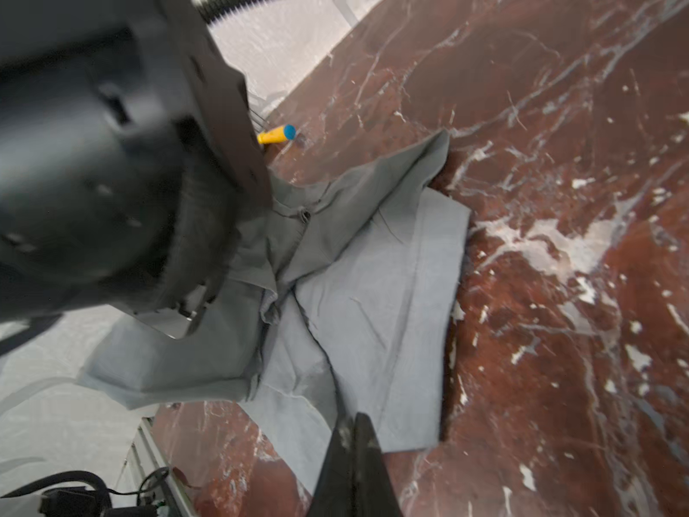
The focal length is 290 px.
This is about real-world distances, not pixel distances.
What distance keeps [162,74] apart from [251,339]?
268mm

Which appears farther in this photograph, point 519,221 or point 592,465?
point 519,221

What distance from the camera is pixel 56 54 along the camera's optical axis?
0.06m

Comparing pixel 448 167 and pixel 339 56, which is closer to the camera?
pixel 448 167

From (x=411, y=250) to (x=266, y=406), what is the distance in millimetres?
201

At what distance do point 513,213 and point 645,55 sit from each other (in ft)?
0.33

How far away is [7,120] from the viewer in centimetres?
5.7

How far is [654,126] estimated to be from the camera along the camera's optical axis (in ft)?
0.47

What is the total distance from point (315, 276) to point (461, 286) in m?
0.15

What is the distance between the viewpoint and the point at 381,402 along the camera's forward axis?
19.1cm

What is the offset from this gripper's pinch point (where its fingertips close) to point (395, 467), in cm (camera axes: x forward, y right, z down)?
(8.1, 3.0, 6.7)

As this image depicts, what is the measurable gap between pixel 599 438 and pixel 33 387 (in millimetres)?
784

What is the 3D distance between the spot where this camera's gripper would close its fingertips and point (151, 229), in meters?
0.08

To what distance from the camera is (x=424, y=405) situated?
0.17m

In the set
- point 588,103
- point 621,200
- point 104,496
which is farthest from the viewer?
point 104,496

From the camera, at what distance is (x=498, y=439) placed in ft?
0.47

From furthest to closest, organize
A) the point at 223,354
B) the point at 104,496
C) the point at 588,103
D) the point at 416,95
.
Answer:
the point at 104,496 → the point at 416,95 → the point at 223,354 → the point at 588,103

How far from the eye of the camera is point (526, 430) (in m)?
0.14

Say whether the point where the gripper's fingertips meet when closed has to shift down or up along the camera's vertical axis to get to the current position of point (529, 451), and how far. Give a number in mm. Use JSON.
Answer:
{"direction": "down", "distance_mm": 32}

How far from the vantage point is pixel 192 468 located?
36.5cm

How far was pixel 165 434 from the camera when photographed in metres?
0.48

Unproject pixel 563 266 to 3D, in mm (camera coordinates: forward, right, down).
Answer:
(149, 114, 4)

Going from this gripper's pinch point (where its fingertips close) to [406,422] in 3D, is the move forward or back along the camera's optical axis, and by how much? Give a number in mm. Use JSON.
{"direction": "forward", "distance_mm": 81}

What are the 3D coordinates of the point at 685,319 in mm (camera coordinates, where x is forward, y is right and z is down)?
(112, 134, 22)

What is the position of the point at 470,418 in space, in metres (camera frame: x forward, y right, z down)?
(0.155, 0.068, 0.081)

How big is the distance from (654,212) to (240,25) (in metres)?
0.74

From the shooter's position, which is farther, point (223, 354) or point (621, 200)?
point (223, 354)
